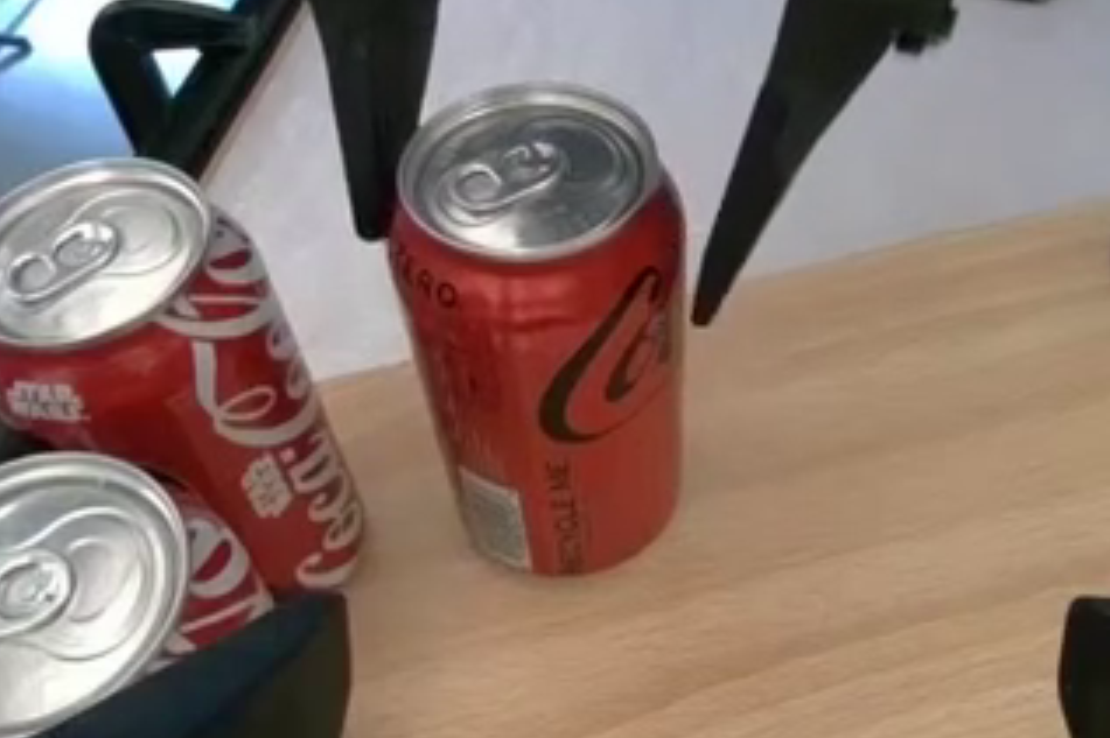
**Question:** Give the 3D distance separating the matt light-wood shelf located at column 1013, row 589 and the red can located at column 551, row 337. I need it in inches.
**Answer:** Roughly 6.0 in.

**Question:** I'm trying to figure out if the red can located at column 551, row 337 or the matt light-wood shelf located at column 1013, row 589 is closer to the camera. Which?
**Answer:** The red can.

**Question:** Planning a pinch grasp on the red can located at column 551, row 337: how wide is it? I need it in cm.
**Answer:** Roughly 6.0 cm.

